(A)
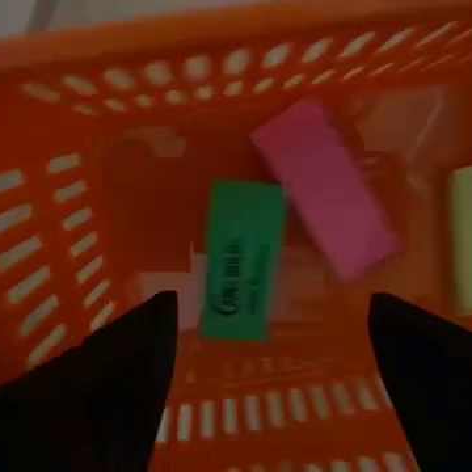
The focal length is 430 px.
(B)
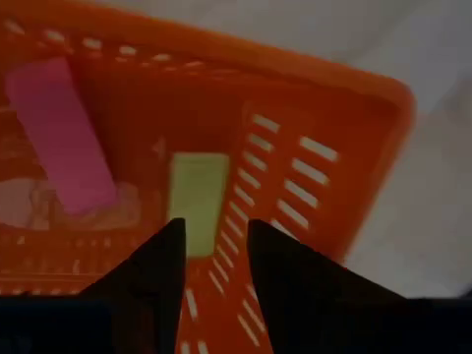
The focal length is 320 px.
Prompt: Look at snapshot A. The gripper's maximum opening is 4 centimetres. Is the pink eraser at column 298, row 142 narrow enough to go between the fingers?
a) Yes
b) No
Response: a

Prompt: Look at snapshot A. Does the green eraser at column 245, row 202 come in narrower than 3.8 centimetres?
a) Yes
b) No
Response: a

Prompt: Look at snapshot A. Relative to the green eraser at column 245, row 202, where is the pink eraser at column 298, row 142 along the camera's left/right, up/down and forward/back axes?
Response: right by 1.4 centimetres, up by 1.6 centimetres and back by 0.3 centimetres

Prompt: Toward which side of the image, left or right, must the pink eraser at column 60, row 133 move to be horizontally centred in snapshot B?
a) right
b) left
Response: a

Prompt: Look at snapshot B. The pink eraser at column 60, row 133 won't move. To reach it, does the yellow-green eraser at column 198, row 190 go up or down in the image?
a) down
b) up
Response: b

